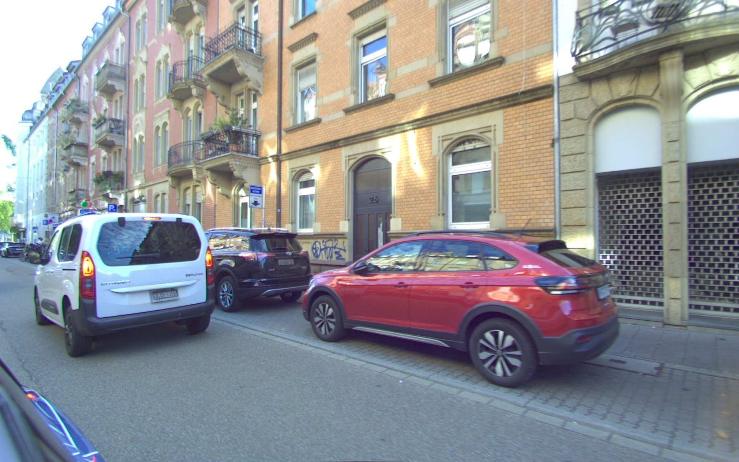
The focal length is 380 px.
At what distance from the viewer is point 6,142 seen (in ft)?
227

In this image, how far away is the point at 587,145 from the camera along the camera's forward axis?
22.2 feet

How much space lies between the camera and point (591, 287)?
11.6 ft

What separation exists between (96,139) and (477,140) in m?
27.3

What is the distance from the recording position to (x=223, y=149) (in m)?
13.7

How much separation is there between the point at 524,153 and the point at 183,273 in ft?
20.9

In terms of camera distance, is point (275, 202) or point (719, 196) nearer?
point (719, 196)

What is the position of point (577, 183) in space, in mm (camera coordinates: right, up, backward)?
(3769, 790, -6771)

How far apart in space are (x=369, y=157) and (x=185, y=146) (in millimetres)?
10049

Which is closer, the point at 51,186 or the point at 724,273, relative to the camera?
the point at 724,273

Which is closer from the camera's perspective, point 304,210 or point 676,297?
point 676,297

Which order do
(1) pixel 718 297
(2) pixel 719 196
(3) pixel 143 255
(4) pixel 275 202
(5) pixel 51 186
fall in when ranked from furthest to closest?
(5) pixel 51 186, (4) pixel 275 202, (1) pixel 718 297, (2) pixel 719 196, (3) pixel 143 255

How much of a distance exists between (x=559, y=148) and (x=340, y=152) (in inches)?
231

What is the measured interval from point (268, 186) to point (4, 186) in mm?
82067

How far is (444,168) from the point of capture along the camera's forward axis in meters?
8.78

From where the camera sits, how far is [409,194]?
9.31 metres

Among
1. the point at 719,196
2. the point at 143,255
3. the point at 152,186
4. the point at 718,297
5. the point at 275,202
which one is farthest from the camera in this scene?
the point at 152,186

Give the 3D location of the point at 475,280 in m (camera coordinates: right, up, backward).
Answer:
(1.14, -0.50, -3.93)

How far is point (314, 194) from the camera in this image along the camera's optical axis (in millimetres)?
12084

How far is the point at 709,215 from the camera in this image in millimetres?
6145

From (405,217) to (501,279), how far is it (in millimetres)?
5618

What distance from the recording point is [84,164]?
31093 mm

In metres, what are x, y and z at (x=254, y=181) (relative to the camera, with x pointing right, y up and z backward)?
(-3.82, 1.63, -13.38)
